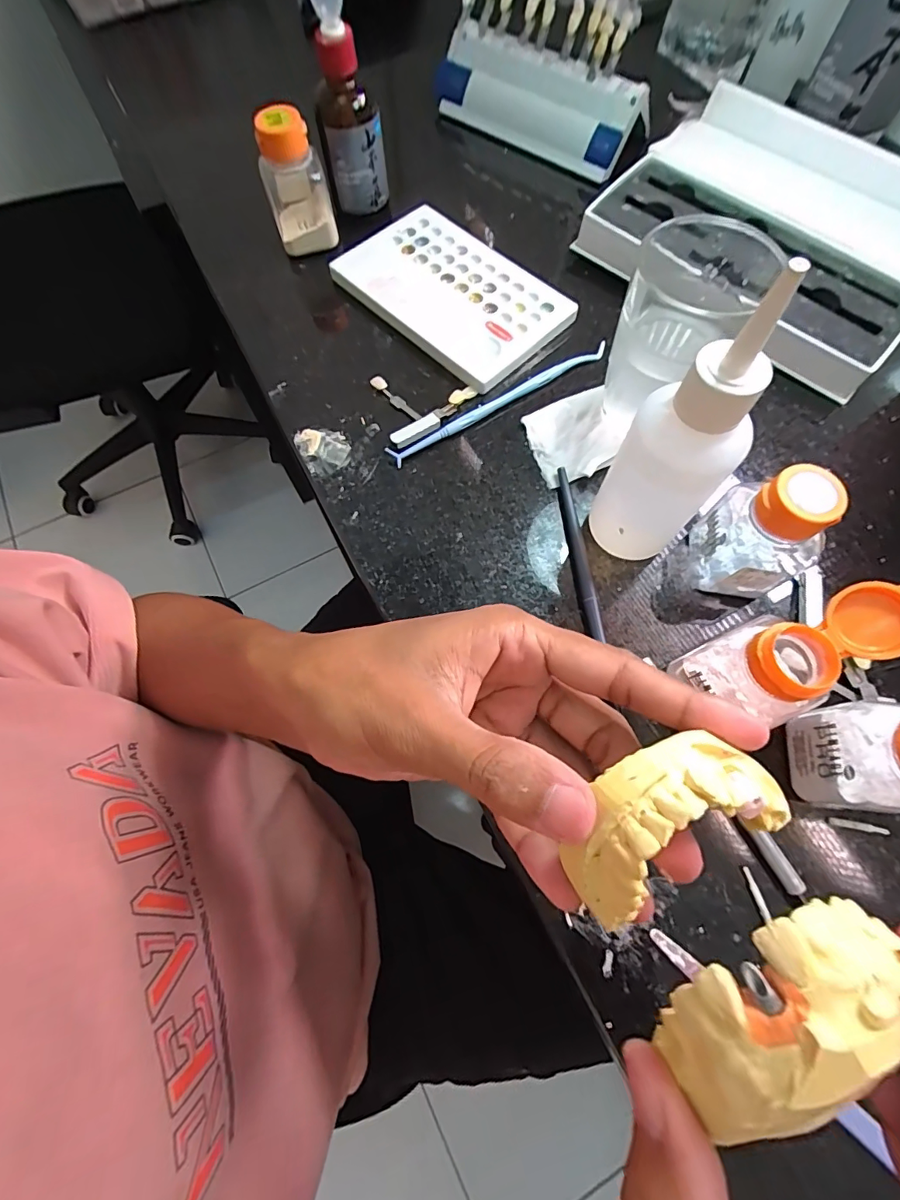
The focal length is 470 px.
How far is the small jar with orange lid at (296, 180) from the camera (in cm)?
33.1
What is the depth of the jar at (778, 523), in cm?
23.3
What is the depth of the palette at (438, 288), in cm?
33.2
